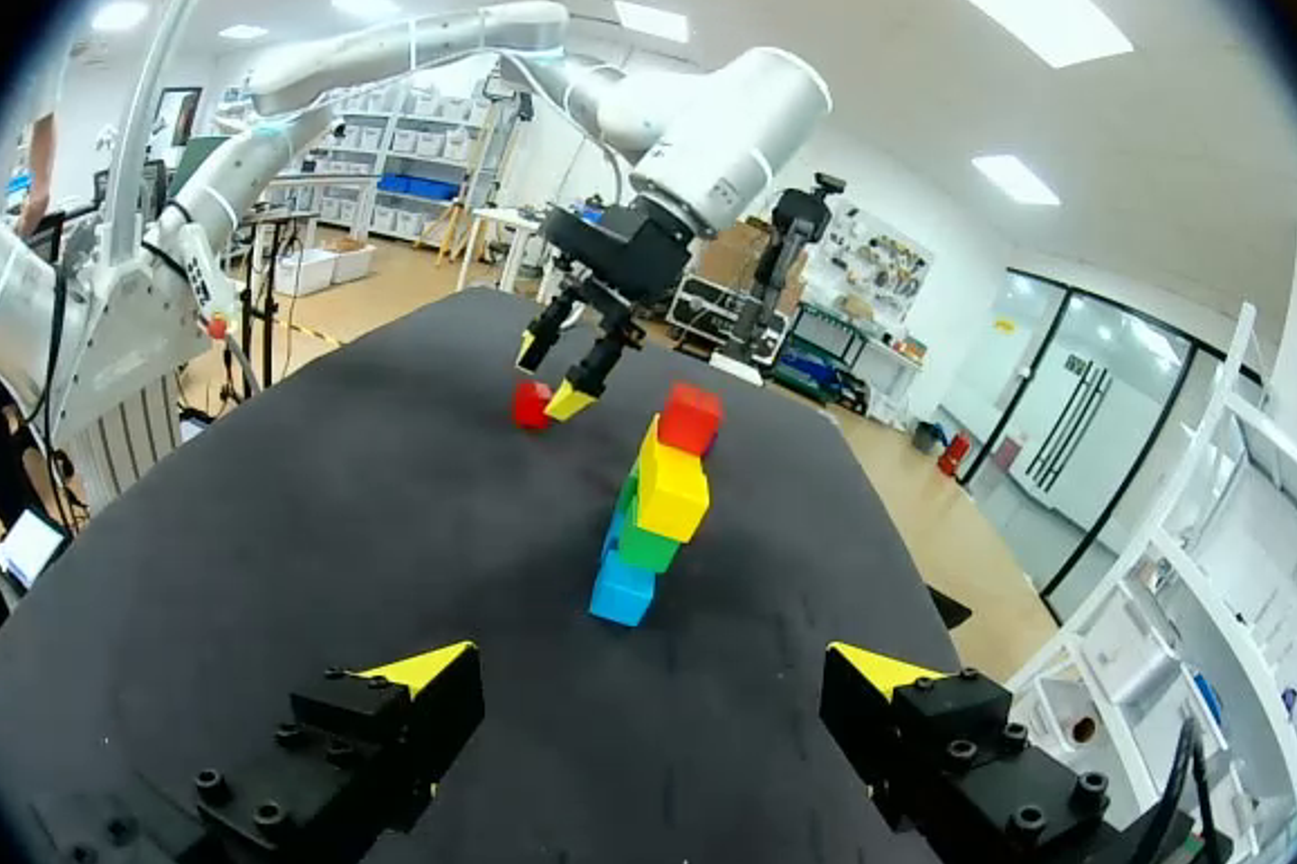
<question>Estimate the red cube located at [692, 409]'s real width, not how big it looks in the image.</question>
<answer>Close to 1.4 in.</answer>
